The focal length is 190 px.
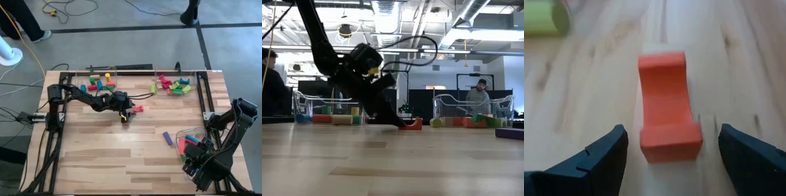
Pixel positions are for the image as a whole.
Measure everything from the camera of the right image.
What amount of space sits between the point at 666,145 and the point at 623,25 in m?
0.140

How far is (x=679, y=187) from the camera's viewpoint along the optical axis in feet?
0.337

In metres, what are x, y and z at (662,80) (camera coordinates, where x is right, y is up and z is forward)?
(0.005, 0.011, 0.120)

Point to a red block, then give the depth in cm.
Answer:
(668, 105), 11.2 cm

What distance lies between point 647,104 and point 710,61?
71 millimetres

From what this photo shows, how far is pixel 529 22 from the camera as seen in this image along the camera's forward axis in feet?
0.564

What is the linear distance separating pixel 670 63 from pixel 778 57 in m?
0.095

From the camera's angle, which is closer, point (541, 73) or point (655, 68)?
point (655, 68)

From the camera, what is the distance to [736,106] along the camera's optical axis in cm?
12.7

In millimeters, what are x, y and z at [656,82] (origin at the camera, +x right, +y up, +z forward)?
(1, 10, 120)

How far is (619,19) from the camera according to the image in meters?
0.193

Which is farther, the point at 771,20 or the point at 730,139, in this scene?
the point at 771,20

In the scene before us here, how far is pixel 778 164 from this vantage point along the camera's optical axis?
6.1 cm

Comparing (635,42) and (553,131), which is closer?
(553,131)

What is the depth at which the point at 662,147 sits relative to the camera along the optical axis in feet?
0.300

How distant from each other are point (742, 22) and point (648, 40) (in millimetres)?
88

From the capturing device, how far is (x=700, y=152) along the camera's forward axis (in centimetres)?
11.2

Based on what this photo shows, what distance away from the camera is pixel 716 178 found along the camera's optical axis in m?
0.103
